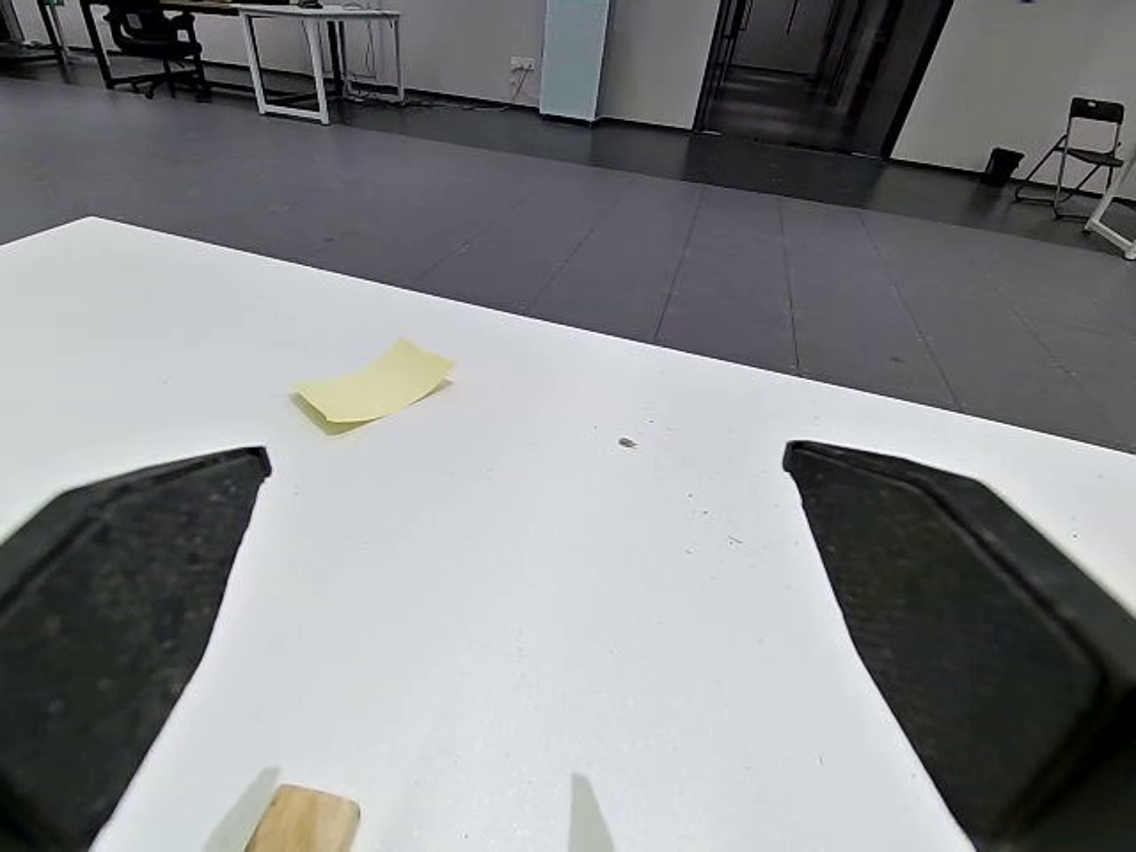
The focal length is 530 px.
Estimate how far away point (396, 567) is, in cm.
25.1
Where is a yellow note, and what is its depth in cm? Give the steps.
Pixel: (375, 380)
Endpoints: (309, 415), (442, 356)
Size in the image = √((442 − 309)² + (415 − 356)²) = 145 px
Actual size ≈ 10.2 cm
Depth = focal length × actual size / size in the image = 530 × 10.2 / 145 = 37.3 cm
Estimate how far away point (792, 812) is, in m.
0.184
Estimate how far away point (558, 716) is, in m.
0.203
